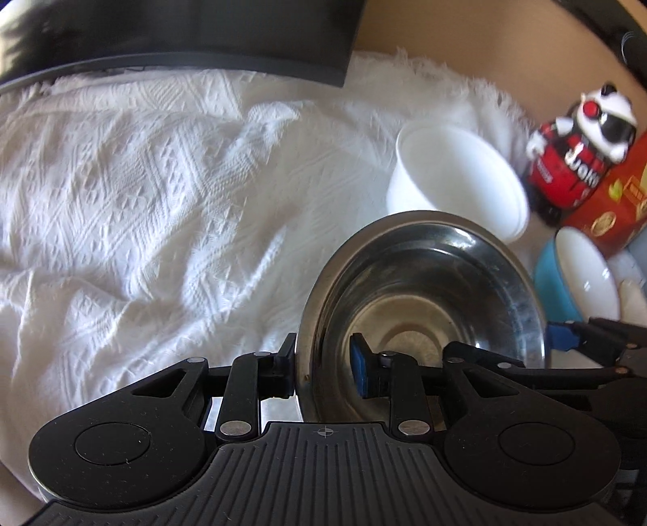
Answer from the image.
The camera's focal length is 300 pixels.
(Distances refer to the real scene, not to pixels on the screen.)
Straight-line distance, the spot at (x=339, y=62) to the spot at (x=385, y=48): 14.1 centimeters.
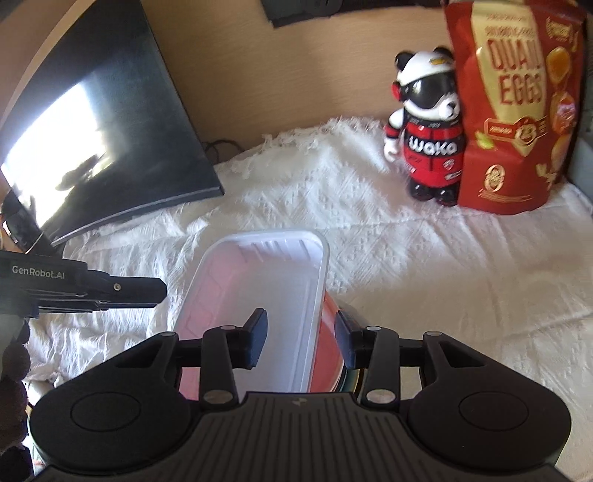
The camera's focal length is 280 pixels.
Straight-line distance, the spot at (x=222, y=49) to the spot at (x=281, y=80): 11.7 centimeters.
